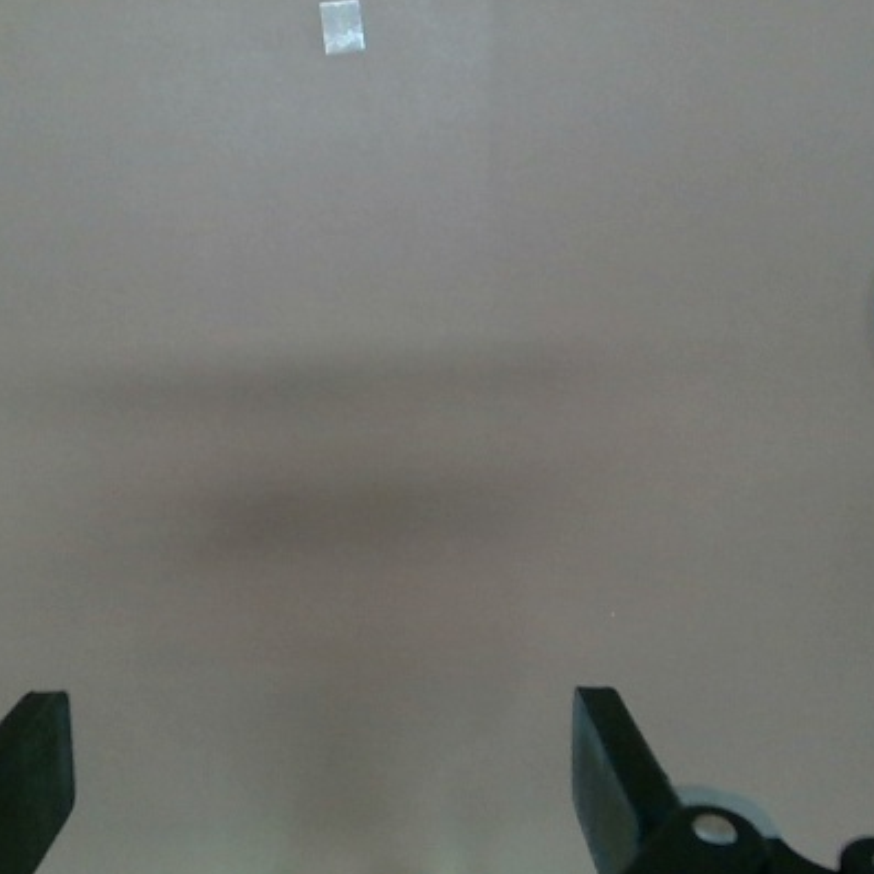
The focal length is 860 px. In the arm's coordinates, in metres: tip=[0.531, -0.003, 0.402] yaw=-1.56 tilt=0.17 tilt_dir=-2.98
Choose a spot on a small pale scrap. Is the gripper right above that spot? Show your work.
Small pale scrap: pixel (342, 29)
Spot straight below the gripper: (343, 320)
Gap right in the picture ~ 0.005 m
Gap up in the picture ~ 0.178 m
Picture right, in the arm's axes = (cos(yaw), sin(yaw)) = (cos(-1.56), sin(-1.56)) = (0.011, -1.000)
Picture up, in the arm's axes = (-sin(yaw), cos(yaw)) = (1.000, 0.011)
Move = gap right * picture right + gap up * picture up = 0.005 * (0.011, -1.000) + 0.178 * (1.000, 0.011) = (0.178, -0.003) m
New position = tip + move = (0.531, -0.003) + (0.178, -0.003) = (0.709, -0.006) m
Length of the move = sqrt(0.178**2 + (-0.003)**2) = 0.178 m
Lined up (within 0.02 m)? 0.178 >= 0.02, so no
